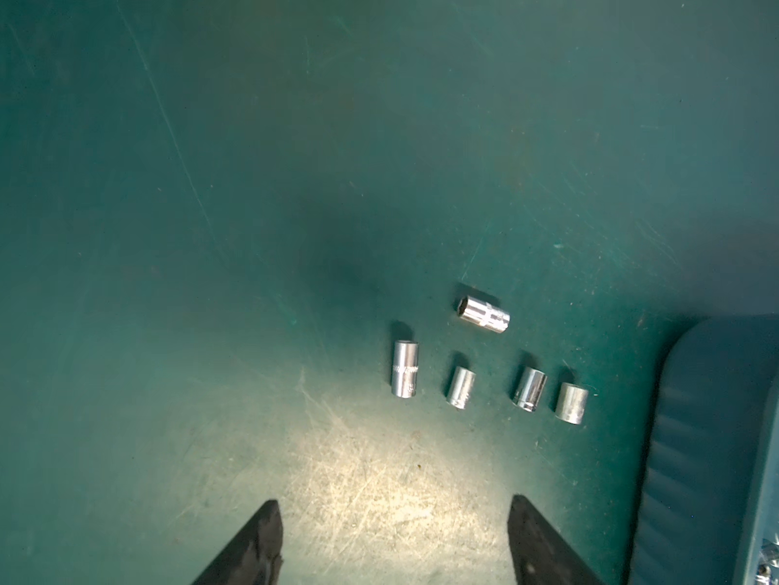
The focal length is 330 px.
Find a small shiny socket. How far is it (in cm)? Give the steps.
Location: (405, 348)
Opposite edges: (402, 398), (407, 341)
Size in the image = sqrt((407 - 402)**2 + (398 - 341)**2) = 57 px
Physical size ~ 2.7 cm
Distance = focal length * physical size / size in the image = 330 * 2.7 / 57 = 15.6 cm
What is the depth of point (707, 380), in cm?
16.9
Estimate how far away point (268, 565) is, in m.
0.081
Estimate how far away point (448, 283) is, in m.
0.171
